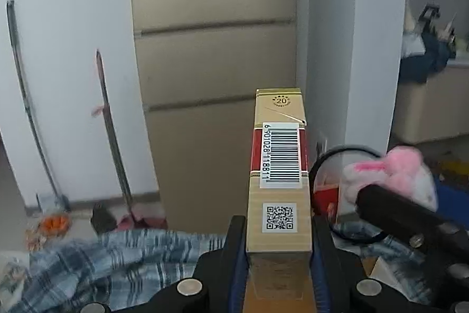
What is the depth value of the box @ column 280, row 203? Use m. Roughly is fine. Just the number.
0.11

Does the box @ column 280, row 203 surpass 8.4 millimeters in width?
Yes.

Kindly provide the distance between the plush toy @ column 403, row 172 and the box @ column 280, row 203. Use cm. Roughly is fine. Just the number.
6

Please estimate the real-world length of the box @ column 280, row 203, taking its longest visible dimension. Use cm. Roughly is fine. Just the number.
10

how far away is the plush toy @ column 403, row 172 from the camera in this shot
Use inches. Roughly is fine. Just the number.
6

